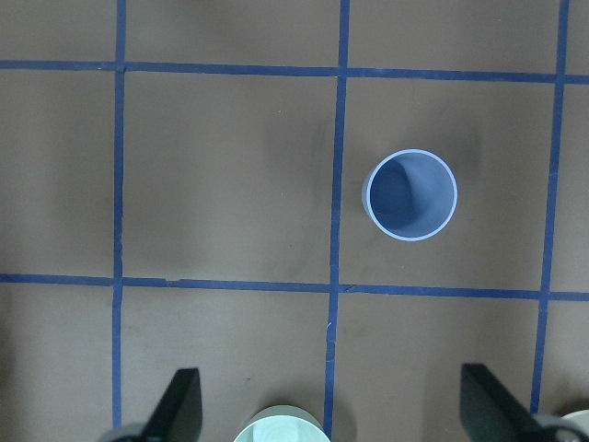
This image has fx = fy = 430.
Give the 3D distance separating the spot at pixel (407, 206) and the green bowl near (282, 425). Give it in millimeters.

That's roughly 290 mm.

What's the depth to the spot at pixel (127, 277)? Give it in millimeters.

Looks like 483 mm.

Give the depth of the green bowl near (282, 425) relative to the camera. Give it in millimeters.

The depth is 494 mm.

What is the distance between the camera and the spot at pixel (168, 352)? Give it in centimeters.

48.9 cm from the camera.

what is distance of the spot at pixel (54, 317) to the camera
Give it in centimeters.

Approximately 48.8 cm.

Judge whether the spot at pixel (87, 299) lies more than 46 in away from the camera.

No.

